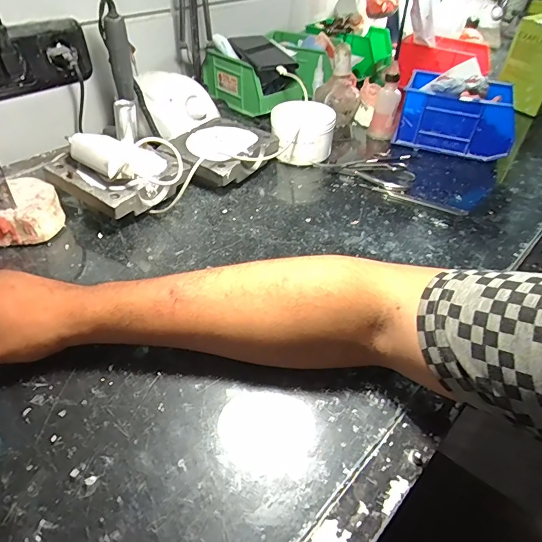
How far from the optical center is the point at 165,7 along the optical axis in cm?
64.8

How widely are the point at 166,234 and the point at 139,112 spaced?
0.801 feet

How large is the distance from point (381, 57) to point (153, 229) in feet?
2.252

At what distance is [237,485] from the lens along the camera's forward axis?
0.878 feet

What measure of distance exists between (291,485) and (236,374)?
0.306 feet

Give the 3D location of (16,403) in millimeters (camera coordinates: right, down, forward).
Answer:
(-195, 102, 307)

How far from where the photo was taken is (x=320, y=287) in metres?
0.298

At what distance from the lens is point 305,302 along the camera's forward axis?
0.296 metres

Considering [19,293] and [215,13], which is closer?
[19,293]

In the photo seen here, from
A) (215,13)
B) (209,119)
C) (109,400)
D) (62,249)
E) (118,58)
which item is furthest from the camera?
(215,13)

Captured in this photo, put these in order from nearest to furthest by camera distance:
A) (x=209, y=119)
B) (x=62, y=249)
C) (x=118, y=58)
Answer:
1. (x=62, y=249)
2. (x=118, y=58)
3. (x=209, y=119)

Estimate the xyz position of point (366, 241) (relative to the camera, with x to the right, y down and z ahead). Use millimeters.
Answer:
(109, -34, 457)

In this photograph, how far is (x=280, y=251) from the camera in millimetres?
445

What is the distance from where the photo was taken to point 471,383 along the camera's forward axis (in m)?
0.245

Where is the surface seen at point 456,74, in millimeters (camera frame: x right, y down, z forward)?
(275, -291, 592)

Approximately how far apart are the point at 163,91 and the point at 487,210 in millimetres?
475

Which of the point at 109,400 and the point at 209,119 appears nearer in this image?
the point at 109,400

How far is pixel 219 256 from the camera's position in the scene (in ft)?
1.442

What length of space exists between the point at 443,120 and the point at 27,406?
608 millimetres

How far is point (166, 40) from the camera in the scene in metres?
0.674

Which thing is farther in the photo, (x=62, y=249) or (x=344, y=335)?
(x=62, y=249)

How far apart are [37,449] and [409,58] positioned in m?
0.853

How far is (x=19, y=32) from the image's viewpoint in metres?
0.513
